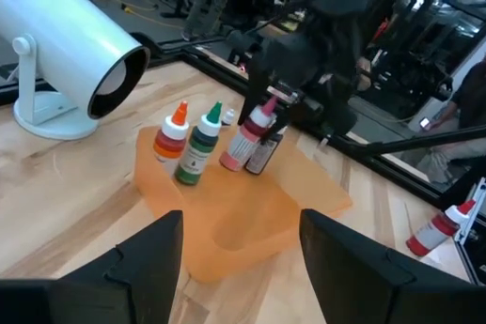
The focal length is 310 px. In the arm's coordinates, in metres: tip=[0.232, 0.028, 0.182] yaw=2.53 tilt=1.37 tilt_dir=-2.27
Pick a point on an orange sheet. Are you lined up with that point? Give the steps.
Orange sheet: pixel (261, 221)
Going straight down, the gripper lands: below the picture
Gap right in the picture ≈ 0.133 m
Gap up in the picture ≈ 0.239 m
Picture right, in the arm's axes = (cos(yaw), sin(yaw)) = (cos(2.53), sin(2.53)) = (-0.819, 0.574)
Picture up, in the arm's axes = (-sin(yaw), cos(yaw)) = (-0.574, -0.819)
Move = gap right * picture right + gap up * picture up = 0.133 * (-0.819, 0.574) + 0.239 * (-0.574, -0.819) = (-0.246, -0.119) m
Target = tip + move = (0.232, 0.028) + (-0.246, -0.119) = (-0.014, -0.091) m
Length of the move = sqrt((-0.246)^2 + (-0.119)^2) = 0.273 m
Lined up (within 0.02 m)? 0.273 >= 0.02, so no
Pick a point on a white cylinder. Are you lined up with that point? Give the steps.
White cylinder: pixel (74, 52)
Going straight down, the gripper lands: below the picture
Gap right in the picture ≈ -0.150 m
Gap up in the picture ≈ 0.251 m
Picture right, in the arm's axes = (cos(yaw), sin(yaw)) = (cos(2.53), sin(2.53)) = (-0.819, 0.574)
Picture up, in the arm's axes = (-sin(yaw), cos(yaw)) = (-0.574, -0.819)
Move = gap right * picture right + gap up * picture up = -0.150 * (-0.819, 0.574) + 0.251 * (-0.574, -0.819) = (-0.021, -0.292) m
Target = tip + move = (0.232, 0.028) + (-0.021, -0.292) = (0.211, -0.264) m
Length of the move = sqrt((-0.021)^2 + (-0.292)^2) = 0.293 m
Lined up (within 0.02 m)? 0.293 >= 0.02, so no
